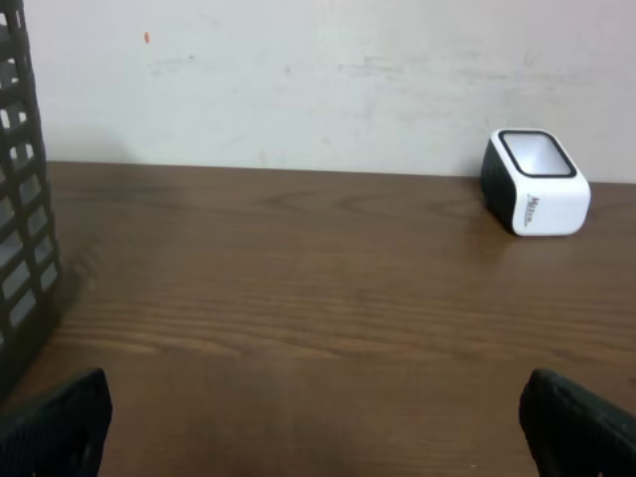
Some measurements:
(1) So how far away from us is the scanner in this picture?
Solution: around 46.4 centimetres
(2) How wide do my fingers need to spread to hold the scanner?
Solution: around 12.0 centimetres
